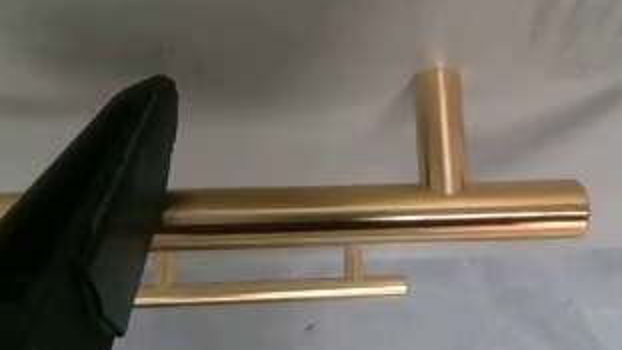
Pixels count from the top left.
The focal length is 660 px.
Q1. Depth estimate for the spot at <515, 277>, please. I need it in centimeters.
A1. 54.2

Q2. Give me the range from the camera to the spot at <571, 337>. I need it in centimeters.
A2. 53.9

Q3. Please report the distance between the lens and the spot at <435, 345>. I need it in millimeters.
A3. 535

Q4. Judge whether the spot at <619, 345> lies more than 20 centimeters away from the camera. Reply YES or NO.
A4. YES

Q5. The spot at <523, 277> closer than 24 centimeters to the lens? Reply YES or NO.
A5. NO

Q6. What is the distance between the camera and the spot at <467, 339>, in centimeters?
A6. 53.6

